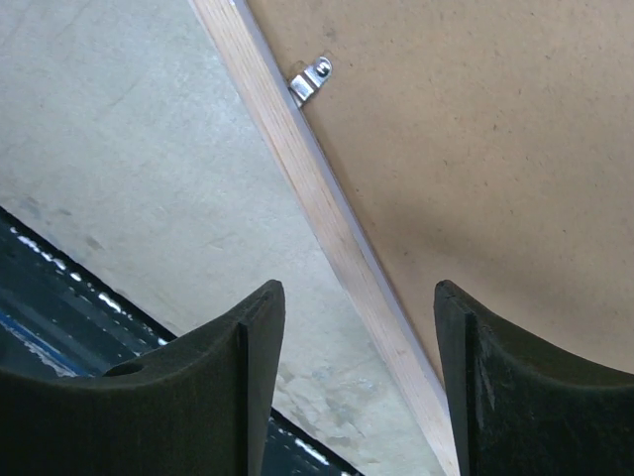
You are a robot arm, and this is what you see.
[request] Between the spot at pixel (352, 178) and the spot at pixel (503, 403), how far is it in metres? Number only.
[reply] 0.107
[request] Say the depth of the spot at pixel (528, 38). (in metres) Number only.
[reply] 0.128
[request] Kindly provide the distance between the spot at pixel (528, 38) and the spot at pixel (220, 225). (in metres) Number only.
[reply] 0.144
